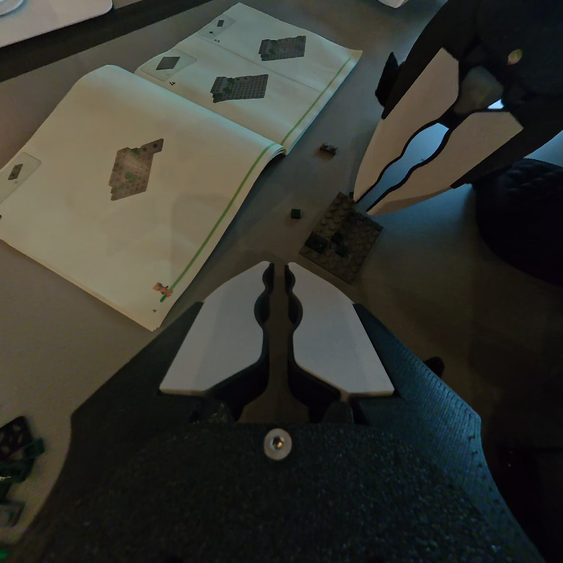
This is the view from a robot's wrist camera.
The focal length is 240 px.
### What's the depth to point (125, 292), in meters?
Point (125, 292) sits about 0.165 m away.

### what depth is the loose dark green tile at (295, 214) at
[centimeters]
Its depth is about 20.0 cm.

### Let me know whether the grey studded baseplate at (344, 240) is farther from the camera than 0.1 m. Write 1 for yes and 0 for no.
1

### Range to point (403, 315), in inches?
Estimated at 7.2 in.

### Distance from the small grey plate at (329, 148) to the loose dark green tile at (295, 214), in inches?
About 3.4 in.

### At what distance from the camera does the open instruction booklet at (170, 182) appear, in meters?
I'd estimate 0.188 m.

